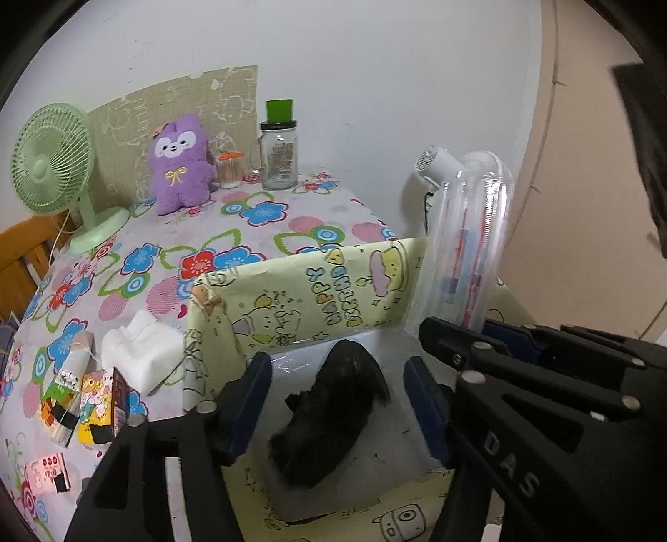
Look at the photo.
Operator: Depth-wise, which is further back, the yellow box at column 317, row 287 or pixel column 211, row 95? Tell me briefly.
Robot: That would be pixel column 211, row 95.
Operator: Let me know the depth of pixel column 194, row 380. [millimetres] Tell me briefly.
Robot: Around 92 mm.
Operator: Which sits in front relative to the camera, pixel column 194, row 461 or pixel column 269, row 493? Tell me briefly.
Robot: It looks like pixel column 194, row 461 is nearer.
Operator: Can you tell if pixel column 553, row 264 is closer to the camera than pixel column 304, row 257? Write 1 for yes and 0 for no.
Robot: 0
Operator: depth from camera for pixel column 362, row 197
[millimetres] Tell me briefly.
Robot: Looks like 726 mm.
